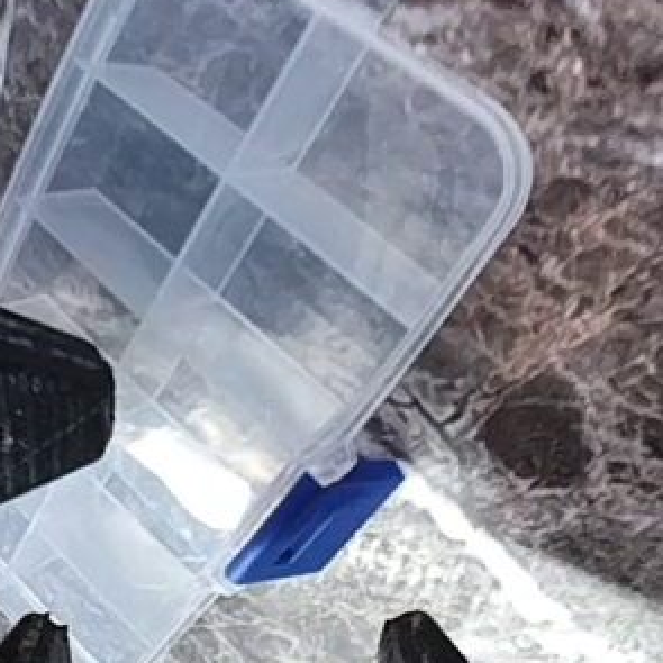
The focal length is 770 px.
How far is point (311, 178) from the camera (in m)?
0.11
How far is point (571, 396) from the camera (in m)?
0.10
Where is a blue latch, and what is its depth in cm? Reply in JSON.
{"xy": [315, 522], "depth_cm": 10.9}
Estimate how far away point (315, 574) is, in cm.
11.7
